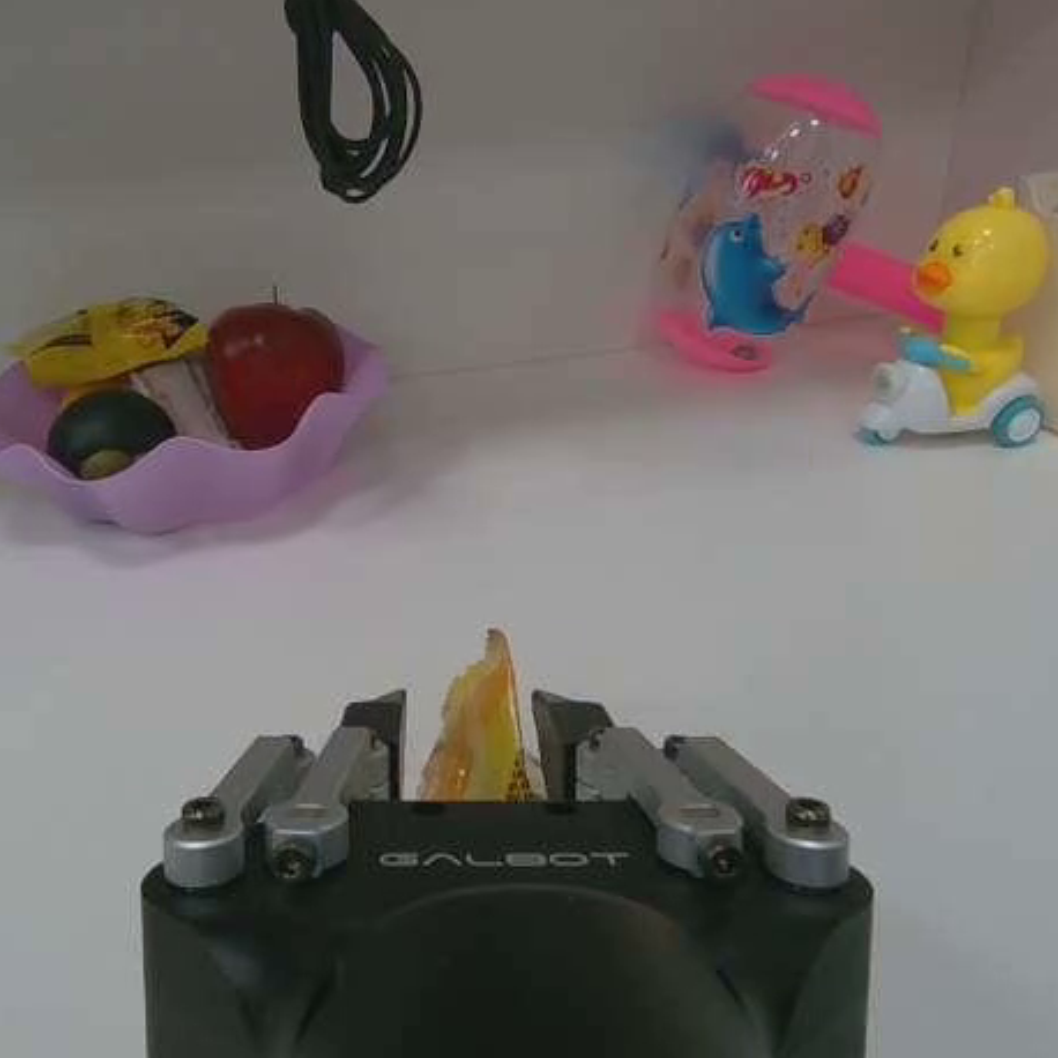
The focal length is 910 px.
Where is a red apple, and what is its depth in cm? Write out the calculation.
Position in the image: (271, 363)
Edges: (213, 394), (340, 339)
Span in pixels = √((340 − 213)² + (394 − 339)²) = 138 px
Actual span ≈ 7.4 cm
Distance = focal length × actual span ÷ span in pixels = 910 × 7.4 ÷ 138 = 48.8 cm
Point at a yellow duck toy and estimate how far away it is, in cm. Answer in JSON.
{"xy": [957, 322], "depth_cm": 44.8}
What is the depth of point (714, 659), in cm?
32.9
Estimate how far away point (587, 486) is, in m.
0.46
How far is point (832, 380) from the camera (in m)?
0.56
